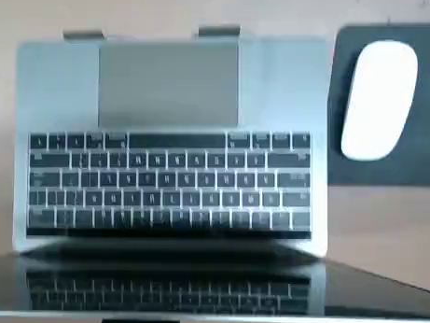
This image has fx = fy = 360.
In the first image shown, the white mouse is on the right.
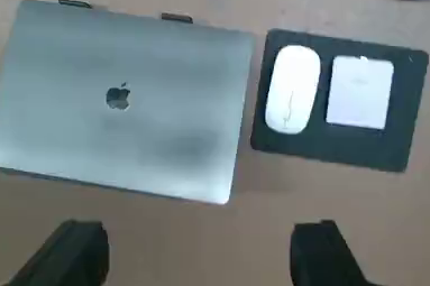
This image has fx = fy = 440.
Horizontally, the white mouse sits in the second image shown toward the right.
